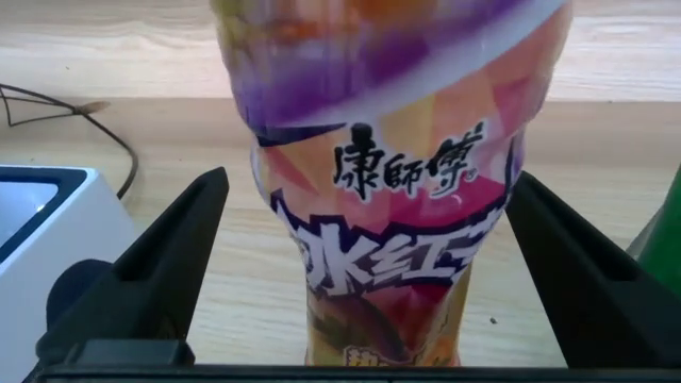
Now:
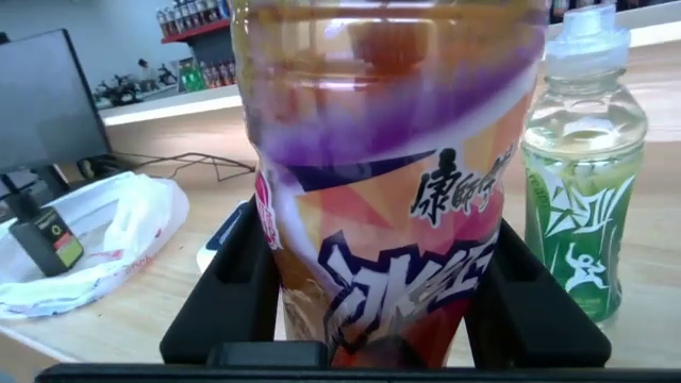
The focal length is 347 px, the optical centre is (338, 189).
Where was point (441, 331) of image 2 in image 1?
on the gripper
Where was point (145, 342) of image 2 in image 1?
out of view
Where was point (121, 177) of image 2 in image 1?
out of view
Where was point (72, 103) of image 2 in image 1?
out of view
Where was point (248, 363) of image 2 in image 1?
on the gripper
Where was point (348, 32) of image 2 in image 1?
out of view
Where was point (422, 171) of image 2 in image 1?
moved
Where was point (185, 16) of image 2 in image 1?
out of view
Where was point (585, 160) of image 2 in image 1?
out of view
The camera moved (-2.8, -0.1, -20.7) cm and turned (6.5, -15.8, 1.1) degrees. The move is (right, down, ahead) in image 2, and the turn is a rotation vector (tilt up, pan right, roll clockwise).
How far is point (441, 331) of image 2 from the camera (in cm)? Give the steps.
Same point in image 1: it moves with the camera, so can't triangulate
Estimated depth ≈ 8.8 cm
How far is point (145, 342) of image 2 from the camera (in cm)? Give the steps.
Same point in image 1: out of view, so can't triangulate
Estimated depth ≈ 39.6 cm
